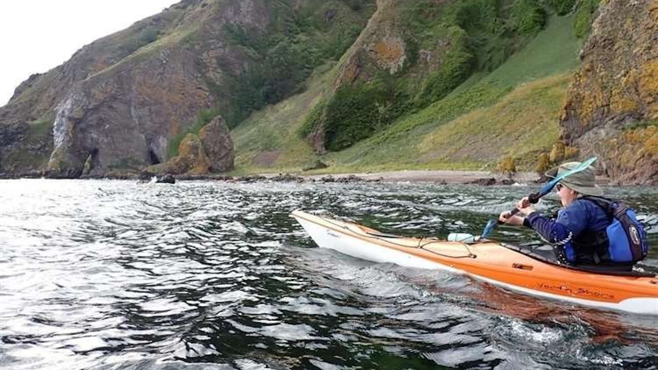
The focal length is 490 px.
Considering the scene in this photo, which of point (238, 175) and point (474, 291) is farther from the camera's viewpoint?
point (238, 175)

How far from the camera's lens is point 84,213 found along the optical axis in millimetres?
19078

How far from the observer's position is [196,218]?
665 inches

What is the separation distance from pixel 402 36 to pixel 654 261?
2716 inches

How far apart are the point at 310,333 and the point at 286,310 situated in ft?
3.02

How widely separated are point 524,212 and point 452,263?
143 cm

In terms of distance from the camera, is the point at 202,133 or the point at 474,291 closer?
the point at 474,291

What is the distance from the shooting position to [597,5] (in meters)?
52.5

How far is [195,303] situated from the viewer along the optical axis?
21.7 ft

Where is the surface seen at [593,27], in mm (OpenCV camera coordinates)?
(16919, -10039, 31203)

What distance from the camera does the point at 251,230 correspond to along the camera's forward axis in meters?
13.8

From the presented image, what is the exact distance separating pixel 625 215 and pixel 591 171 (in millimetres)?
667

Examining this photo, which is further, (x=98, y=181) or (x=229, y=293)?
(x=98, y=181)

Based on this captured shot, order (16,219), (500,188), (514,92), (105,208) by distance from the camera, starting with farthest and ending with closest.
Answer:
(514,92) → (500,188) → (105,208) → (16,219)

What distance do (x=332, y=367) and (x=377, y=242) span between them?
5103 millimetres

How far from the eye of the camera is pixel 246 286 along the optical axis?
293 inches

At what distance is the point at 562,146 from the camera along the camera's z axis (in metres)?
32.5

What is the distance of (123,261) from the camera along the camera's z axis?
9.67 m

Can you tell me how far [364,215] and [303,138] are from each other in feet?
189

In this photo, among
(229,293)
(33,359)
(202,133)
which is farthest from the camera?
(202,133)

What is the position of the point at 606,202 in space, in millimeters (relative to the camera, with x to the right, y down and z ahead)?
(3490, 215, 6145)

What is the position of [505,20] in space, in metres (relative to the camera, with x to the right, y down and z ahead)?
(25.12, -23.53, 69.69)

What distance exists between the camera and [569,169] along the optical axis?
655 centimetres
